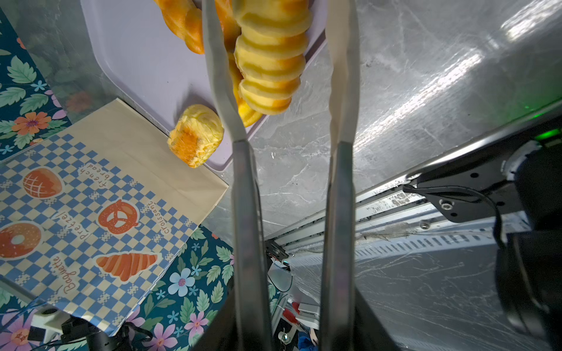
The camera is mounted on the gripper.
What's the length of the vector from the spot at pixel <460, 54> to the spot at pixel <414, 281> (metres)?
0.343

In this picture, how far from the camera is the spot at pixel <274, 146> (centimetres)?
29.4

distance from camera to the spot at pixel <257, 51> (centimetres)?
13.5

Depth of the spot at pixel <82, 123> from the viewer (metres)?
0.357

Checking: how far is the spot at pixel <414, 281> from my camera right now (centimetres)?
34.4

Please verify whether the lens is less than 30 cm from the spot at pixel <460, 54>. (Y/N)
Y

